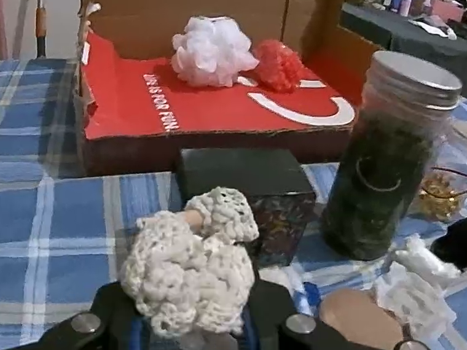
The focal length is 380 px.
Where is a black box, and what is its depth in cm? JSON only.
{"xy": [274, 182], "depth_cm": 18.0}
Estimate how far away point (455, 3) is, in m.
1.302
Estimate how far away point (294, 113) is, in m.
0.396
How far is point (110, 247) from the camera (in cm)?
21.6
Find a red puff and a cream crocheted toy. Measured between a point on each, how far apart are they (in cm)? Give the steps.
Red puff: at (281, 68), depth: about 43.3 cm
Cream crocheted toy: at (188, 282), depth: about 8.3 cm
Difference across the image: about 17.3 cm
Depth difference = 43.3 - 8.3 = 35.0 cm
Distance = sqrt(difference across the image^2 + depth difference^2) = sqrt(17.3^2 + 35.0^2) = 39.0 cm
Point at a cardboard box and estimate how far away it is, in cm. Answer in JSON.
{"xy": [137, 112], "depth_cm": 35.9}
